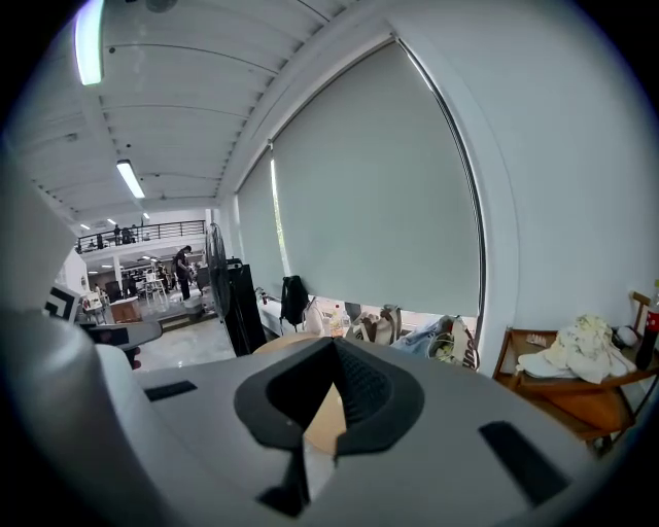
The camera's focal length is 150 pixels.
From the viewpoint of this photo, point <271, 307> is 7 feet away.
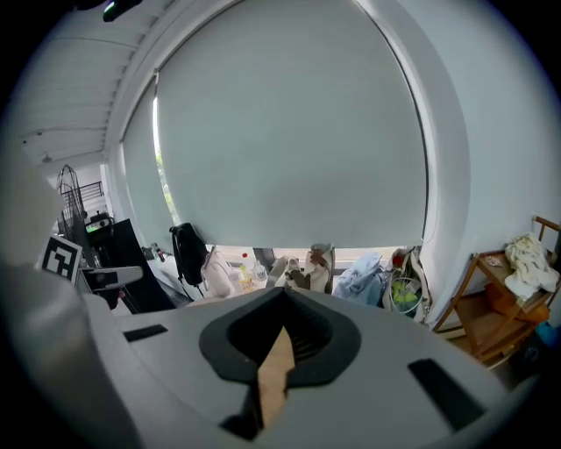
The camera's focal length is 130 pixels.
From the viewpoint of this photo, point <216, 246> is 3 feet away.
